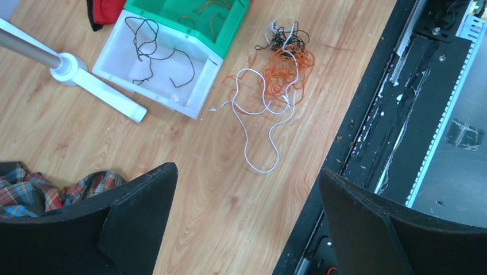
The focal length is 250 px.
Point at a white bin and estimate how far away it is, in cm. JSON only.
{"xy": [119, 67], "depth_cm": 44.2}
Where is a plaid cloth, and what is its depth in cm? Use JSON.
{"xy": [31, 196], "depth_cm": 41.4}
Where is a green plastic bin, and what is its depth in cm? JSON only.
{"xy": [171, 12], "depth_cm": 49.1}
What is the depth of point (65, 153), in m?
0.475
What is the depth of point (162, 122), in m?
0.471
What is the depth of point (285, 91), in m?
0.463
